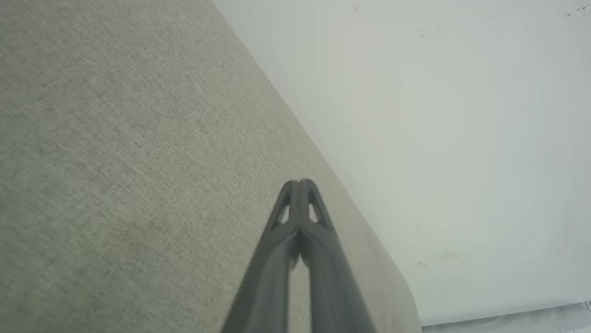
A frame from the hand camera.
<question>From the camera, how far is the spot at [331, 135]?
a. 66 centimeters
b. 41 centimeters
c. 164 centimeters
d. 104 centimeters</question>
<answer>a.</answer>
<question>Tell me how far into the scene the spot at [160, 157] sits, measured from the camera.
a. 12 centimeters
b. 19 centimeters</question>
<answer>b.</answer>
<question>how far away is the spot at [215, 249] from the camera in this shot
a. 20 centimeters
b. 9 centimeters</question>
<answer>a.</answer>
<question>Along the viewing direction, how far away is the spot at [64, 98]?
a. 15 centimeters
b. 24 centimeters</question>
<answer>a.</answer>
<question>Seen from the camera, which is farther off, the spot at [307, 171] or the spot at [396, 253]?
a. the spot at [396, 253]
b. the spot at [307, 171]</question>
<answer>a.</answer>
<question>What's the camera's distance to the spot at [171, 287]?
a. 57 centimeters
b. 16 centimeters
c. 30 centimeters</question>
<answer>b.</answer>
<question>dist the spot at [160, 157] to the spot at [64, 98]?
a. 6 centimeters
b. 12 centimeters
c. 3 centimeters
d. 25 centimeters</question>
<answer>a.</answer>
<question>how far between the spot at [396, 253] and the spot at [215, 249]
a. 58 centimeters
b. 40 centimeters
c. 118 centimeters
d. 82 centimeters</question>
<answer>d.</answer>
